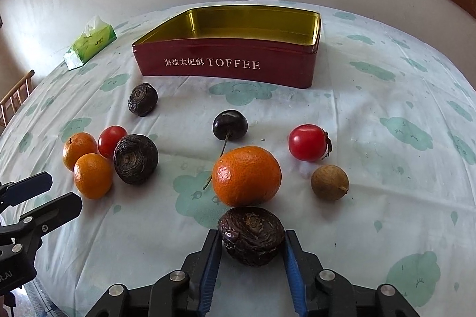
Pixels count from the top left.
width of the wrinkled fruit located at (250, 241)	4 cm.
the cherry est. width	3 cm.
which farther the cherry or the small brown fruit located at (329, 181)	The cherry.
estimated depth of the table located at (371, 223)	13 cm.
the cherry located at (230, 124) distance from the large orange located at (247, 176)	6 cm.
